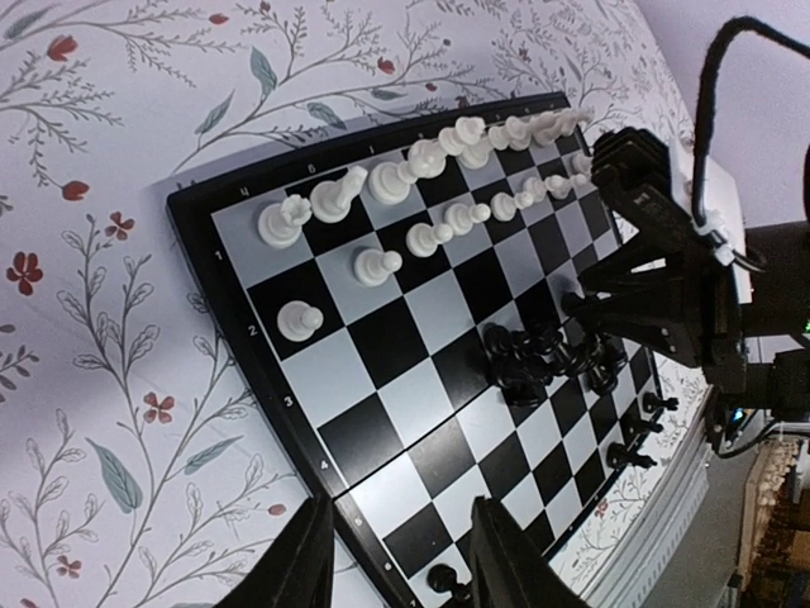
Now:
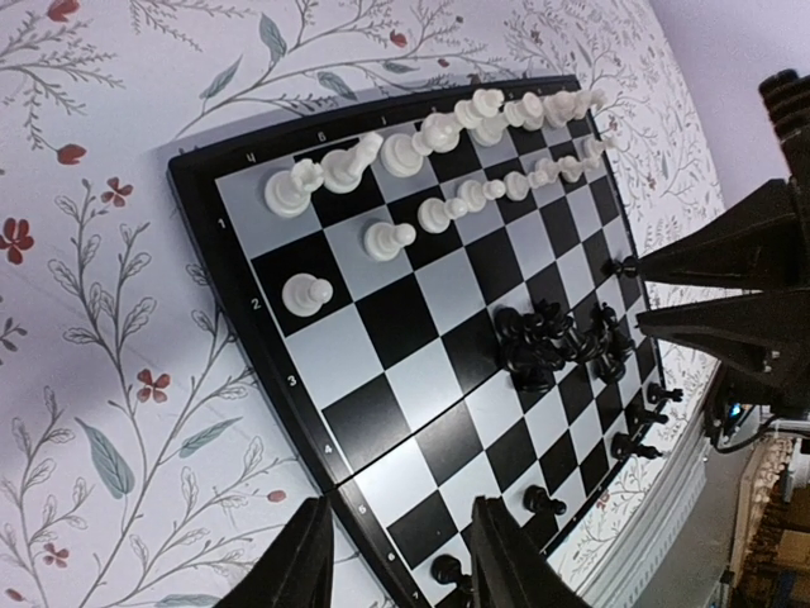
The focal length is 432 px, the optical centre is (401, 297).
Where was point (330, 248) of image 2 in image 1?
[322, 276]
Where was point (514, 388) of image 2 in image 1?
[505, 403]
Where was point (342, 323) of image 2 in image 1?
[334, 346]
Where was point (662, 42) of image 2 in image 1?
[654, 50]
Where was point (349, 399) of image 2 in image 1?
[343, 418]
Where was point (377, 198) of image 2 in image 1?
[367, 225]
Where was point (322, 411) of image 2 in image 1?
[317, 429]
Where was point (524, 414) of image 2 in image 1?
[516, 428]
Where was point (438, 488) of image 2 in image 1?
[432, 500]
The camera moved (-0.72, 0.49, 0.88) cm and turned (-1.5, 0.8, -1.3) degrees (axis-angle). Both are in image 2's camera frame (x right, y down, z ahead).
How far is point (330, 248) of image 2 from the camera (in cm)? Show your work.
Match in image 1: (322, 276)
Lens distortion: small
Without the rotation = (322, 276) rotated by (1.5, -0.8, 1.3) degrees = (316, 263)
Shift in y = 263 - 248 = 15 px
Pixels from centre = 263 - 297 = -34 px
Depth = (focal length * move down - pixels from centre * move ahead) / shift = (432 * 0.49 - (-34) * 0.88) / 15 = (211.68 - (-29.92)) / 15 = 241.6 / 15 = 16.1 cm
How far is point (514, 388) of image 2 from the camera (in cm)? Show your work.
Match in image 1: (505, 403)
Lens distortion: small
Without the rotation = (505, 403) rotated by (1.5, -0.8, 1.3) degrees = (496, 393)
Shift in x = 496 - 514 = -18 px
Pixels from centre = 496 - 401 = 95 px
Depth = (focal length * move right - pixels from centre * move ahead) / shift = (432 * (-0.72) - 95 * 0.88) / (-18) = (-311.04 - 83.6) / (-18) = -394.64 / (-18) = 21.9 cm
